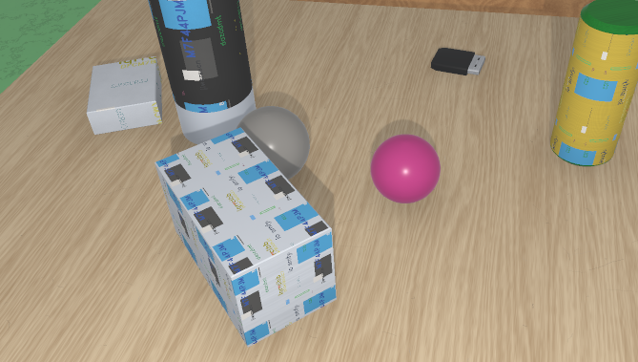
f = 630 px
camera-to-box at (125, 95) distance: 62.5 centimeters.
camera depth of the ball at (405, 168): 48.9 centimeters.
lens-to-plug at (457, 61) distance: 66.5 centimeters.
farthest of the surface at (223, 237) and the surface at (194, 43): The surface at (194, 43).
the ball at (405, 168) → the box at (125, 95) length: 30.3 centimeters.
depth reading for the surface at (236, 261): 39.1 centimeters.
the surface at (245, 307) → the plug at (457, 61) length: 38.3 centimeters.
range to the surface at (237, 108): 58.3 centimeters.
